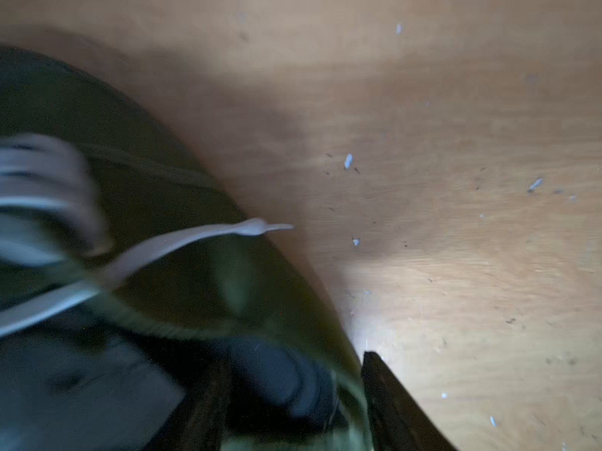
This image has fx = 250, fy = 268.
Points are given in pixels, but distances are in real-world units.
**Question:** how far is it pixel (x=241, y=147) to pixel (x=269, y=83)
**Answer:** 3.7 cm

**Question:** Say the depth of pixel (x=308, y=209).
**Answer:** 14.9 cm

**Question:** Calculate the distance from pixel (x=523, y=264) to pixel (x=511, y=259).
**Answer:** 0.7 cm

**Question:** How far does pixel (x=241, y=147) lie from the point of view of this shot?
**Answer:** 14.5 cm

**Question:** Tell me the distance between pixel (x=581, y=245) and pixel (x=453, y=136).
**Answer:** 9.7 cm

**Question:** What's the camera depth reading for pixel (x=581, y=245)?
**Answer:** 15.7 cm

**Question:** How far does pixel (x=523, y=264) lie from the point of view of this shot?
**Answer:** 15.7 cm

